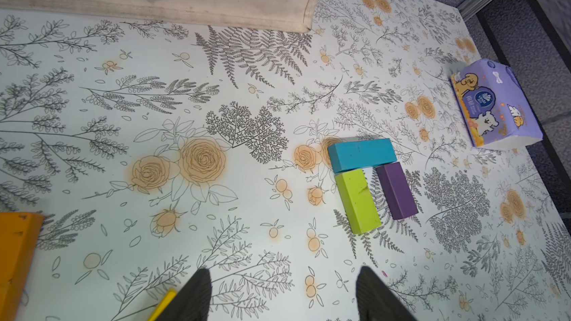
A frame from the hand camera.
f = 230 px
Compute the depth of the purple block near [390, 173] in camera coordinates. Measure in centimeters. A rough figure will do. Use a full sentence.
The camera is separated from the purple block near [390, 173] by 27 centimeters.
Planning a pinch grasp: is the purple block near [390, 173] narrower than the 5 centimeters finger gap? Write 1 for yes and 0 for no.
1
